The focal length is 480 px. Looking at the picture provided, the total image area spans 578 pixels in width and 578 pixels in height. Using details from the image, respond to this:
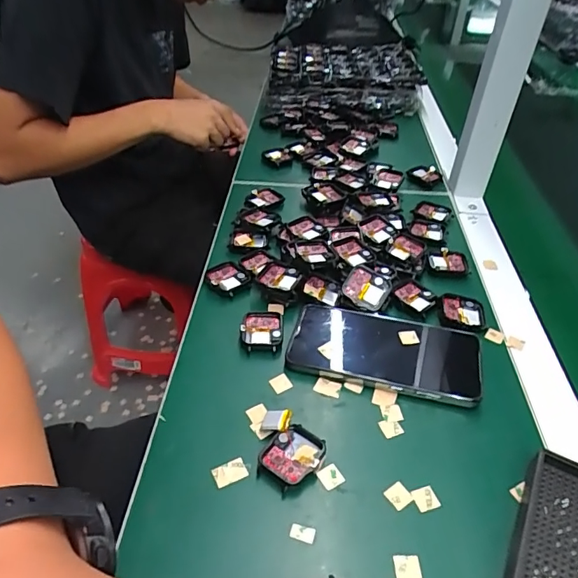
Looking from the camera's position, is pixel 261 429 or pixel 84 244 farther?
pixel 84 244

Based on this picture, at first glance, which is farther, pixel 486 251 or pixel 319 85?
pixel 319 85

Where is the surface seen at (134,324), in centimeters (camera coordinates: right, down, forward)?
(-46.4, 10.6, 143.4)

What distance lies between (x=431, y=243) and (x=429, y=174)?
0.18m

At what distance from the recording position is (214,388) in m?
0.40

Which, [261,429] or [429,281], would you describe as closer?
[261,429]

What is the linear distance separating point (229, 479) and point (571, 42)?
1438 millimetres

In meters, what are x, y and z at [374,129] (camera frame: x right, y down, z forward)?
(0.139, -0.258, 0.773)

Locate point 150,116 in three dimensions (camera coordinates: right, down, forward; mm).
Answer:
(-223, -277, 768)

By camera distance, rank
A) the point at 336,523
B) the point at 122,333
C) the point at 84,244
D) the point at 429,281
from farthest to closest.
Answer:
the point at 122,333, the point at 84,244, the point at 429,281, the point at 336,523

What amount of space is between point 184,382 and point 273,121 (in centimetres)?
56.3

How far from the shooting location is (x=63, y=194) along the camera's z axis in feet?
2.95

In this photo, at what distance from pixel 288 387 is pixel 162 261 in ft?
1.97

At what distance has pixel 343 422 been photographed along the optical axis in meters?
0.38

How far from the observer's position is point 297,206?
0.62m

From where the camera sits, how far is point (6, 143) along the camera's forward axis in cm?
70.2

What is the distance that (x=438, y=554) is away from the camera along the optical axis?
0.30 meters

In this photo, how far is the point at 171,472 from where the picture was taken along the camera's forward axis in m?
0.35

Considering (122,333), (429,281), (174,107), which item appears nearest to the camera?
(429,281)

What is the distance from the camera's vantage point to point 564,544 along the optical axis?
29.6 cm

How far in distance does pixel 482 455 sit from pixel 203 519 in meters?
0.21

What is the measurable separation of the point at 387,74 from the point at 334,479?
0.78 m

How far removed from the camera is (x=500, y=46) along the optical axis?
0.52m
